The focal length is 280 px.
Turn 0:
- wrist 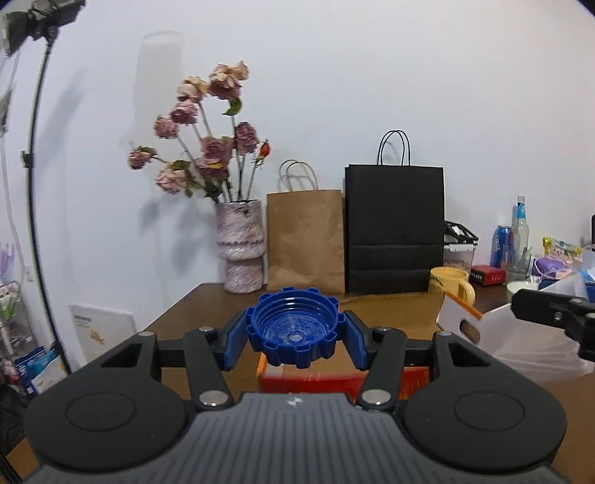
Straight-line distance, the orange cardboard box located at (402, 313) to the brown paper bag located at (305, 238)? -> roughly 32.8 centimeters
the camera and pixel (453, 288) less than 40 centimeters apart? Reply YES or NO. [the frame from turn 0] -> NO
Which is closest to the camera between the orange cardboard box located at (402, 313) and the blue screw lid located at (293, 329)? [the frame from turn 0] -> The blue screw lid is nearer.
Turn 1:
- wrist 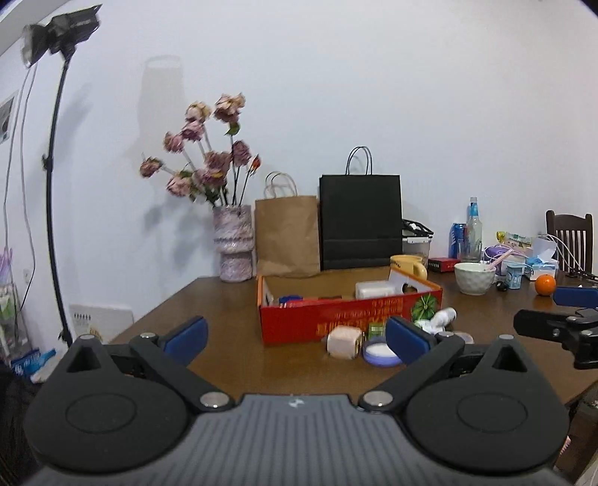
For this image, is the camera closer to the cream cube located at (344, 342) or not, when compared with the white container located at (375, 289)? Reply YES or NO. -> YES
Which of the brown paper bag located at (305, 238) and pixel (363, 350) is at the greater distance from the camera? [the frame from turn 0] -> I'd go with the brown paper bag located at (305, 238).
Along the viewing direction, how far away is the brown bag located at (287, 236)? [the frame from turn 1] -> Somewhere near 88.0 centimeters.
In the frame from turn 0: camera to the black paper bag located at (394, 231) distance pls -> It's about 64.9 centimeters away.
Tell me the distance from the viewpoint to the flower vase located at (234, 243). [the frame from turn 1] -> Close to 82.8 centimeters.
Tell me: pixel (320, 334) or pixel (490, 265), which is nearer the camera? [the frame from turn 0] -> It looks like pixel (320, 334) is nearer.
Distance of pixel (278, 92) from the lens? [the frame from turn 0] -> Somewhere near 71.0 centimeters.
